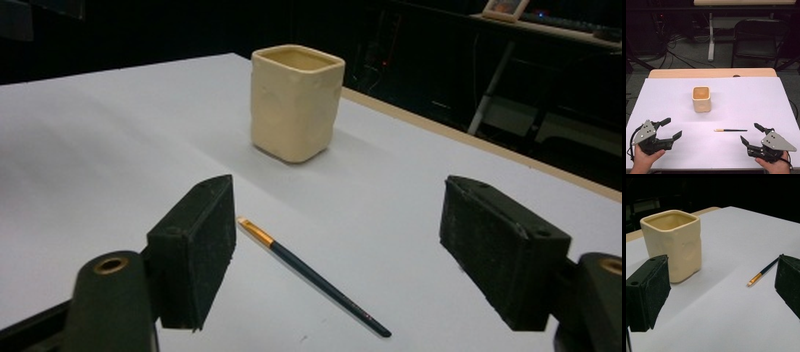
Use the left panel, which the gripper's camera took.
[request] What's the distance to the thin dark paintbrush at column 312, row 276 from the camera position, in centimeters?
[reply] ~23.7 centimeters.
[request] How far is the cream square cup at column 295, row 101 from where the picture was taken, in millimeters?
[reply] ~317 millimeters.
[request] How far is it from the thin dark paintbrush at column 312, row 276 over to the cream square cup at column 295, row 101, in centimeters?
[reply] ~16.9 centimeters.
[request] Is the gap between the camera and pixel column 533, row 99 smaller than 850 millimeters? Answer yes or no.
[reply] No.
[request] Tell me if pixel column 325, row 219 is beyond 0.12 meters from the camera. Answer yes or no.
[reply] Yes.
